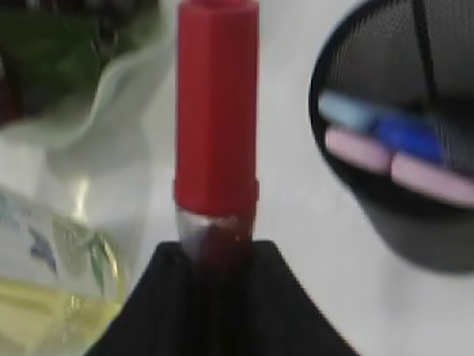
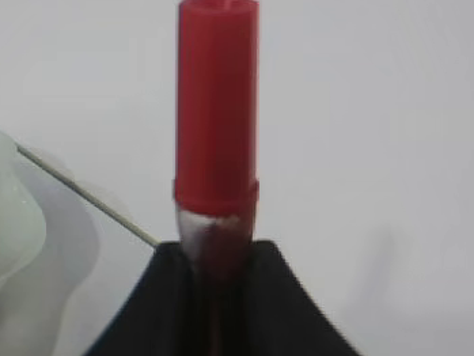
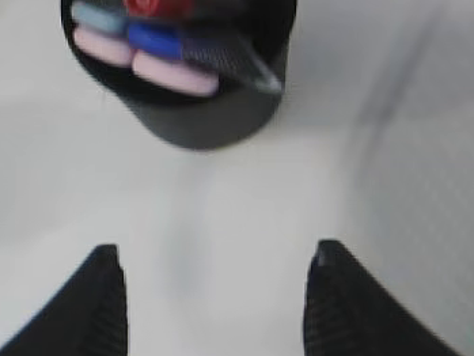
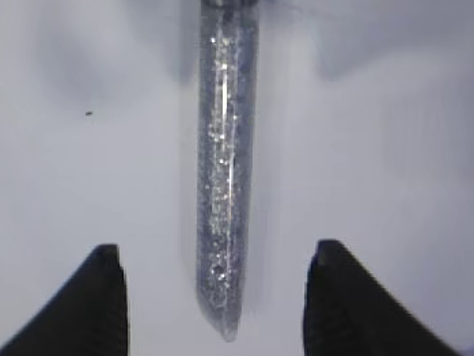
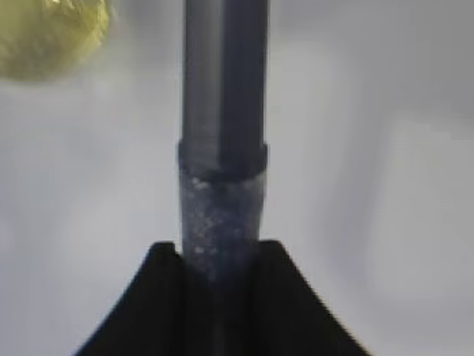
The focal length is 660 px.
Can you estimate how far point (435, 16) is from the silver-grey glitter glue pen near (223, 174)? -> 17.6 cm
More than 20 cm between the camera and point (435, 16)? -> yep
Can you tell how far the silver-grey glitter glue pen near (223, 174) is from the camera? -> 10.0 cm
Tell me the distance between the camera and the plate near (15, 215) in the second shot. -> 33.0 cm
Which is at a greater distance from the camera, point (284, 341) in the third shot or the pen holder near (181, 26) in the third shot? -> point (284, 341) in the third shot
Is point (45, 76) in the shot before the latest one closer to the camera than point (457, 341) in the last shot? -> yep
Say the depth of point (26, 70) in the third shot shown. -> 33.0 cm
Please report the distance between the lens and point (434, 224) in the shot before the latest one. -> 19.2 cm
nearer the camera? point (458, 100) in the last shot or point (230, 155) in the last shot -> point (230, 155) in the last shot
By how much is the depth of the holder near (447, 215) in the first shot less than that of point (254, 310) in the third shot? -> 10.4 cm
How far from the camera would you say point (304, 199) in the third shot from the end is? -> 31.3 cm
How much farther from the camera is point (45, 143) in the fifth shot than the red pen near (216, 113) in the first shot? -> 20.7 cm
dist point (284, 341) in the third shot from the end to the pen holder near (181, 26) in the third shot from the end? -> 15.9 cm
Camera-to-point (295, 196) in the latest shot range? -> 26.8 cm
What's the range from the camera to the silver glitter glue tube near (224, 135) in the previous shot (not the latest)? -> 17.1 cm
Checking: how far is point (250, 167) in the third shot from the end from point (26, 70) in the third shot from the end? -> 12.3 cm
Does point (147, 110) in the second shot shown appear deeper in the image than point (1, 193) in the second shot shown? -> yep
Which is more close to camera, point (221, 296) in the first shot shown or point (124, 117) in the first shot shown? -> point (221, 296) in the first shot shown
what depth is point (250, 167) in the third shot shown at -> 31.6 cm
